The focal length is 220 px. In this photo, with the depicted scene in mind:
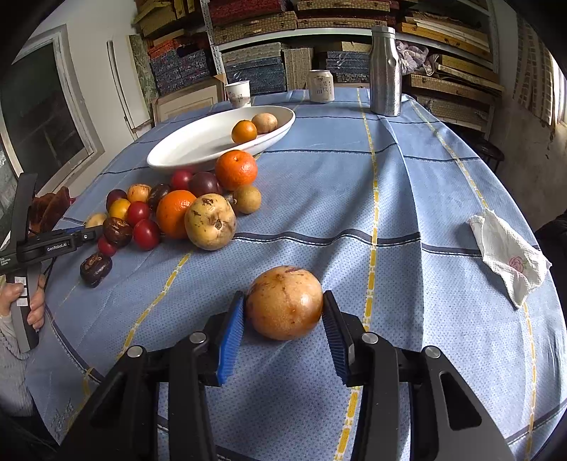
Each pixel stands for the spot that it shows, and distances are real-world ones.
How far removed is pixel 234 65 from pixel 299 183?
1.429 meters

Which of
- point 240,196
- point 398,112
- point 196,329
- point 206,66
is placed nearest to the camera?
point 196,329

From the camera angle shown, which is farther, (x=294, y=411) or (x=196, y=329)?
(x=196, y=329)

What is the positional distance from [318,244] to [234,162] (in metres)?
0.123

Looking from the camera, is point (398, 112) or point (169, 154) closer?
point (169, 154)

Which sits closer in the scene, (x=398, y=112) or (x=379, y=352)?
(x=379, y=352)

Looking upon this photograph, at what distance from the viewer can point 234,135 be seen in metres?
0.284

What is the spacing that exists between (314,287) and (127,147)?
0.727m

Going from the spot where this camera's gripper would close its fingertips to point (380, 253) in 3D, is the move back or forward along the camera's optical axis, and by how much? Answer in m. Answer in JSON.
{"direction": "forward", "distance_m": 0.022}

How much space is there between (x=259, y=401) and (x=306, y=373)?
30mm

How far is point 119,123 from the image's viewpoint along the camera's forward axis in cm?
104.0

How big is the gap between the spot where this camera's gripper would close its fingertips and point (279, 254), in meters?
0.044

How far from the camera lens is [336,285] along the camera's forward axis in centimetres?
13.9

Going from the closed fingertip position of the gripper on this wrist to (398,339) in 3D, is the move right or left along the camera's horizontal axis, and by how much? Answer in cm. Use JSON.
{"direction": "right", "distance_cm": 6.7}

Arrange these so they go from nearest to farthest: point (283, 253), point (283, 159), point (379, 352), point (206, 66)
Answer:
point (379, 352)
point (283, 253)
point (283, 159)
point (206, 66)

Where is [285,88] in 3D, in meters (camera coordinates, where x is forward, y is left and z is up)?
(1.167, -0.003, 0.996)

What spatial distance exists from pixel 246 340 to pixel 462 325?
144mm

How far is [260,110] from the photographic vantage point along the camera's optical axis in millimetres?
380

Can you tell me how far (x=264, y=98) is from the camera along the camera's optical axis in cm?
56.0

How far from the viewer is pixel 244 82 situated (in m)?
0.469

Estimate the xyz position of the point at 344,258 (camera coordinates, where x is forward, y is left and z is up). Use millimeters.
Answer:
(148, -41, -12)

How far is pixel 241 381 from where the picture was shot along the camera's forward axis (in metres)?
0.098

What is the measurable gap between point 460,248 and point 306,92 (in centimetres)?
61.3

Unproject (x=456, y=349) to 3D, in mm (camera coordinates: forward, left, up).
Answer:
(94, -110, -69)

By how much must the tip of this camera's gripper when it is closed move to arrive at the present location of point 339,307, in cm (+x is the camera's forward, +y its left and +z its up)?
(0.1, -3.3, -0.5)

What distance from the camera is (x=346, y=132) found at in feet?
1.040

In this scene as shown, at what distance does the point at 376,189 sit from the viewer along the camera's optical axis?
0.190 m
